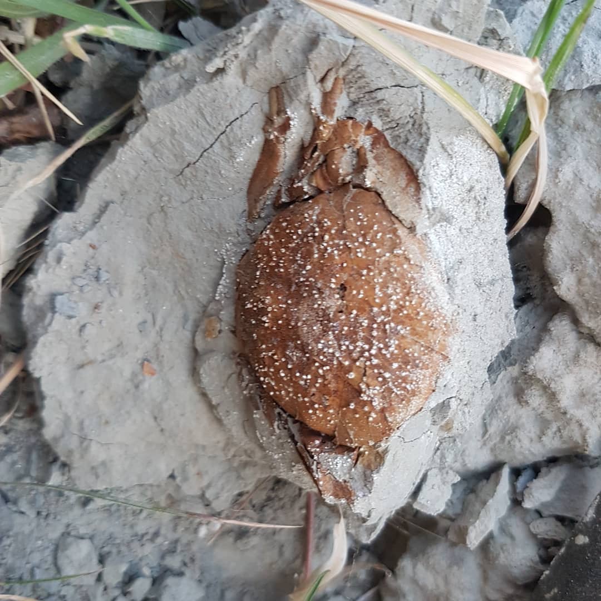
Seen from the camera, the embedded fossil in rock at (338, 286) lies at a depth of 10.3 centimeters.
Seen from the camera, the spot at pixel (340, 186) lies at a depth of 10.7 centimeters.
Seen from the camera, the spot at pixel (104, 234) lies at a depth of 11.7 centimeters.
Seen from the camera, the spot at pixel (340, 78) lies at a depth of 10.8 centimeters.
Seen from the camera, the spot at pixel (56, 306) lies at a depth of 11.5 centimeters.
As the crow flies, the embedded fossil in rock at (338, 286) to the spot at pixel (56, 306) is 3.9 centimeters.
